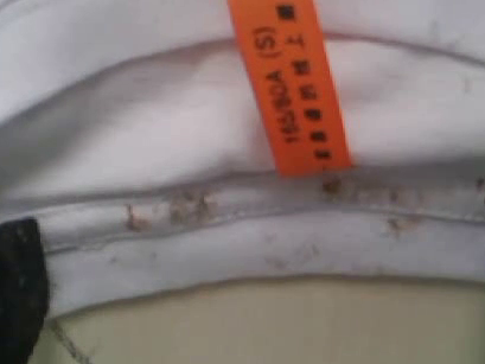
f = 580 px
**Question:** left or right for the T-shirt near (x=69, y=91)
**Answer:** left

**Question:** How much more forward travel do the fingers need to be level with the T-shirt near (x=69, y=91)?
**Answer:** 0.8 centimeters

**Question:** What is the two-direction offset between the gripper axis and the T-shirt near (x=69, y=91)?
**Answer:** 4.0 centimeters to the left, 3.3 centimeters up

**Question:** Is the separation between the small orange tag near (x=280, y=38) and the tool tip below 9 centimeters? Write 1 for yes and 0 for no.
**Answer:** 1

